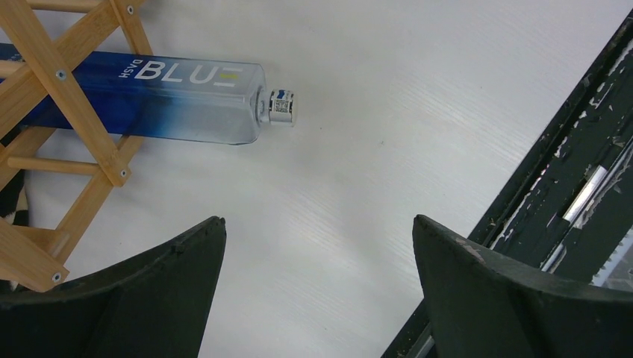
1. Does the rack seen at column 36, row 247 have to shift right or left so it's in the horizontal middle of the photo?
right
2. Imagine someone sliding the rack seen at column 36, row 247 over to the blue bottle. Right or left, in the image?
right
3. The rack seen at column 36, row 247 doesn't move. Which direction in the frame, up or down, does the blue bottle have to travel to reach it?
down
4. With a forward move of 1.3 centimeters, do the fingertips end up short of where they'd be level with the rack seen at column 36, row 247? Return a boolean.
true
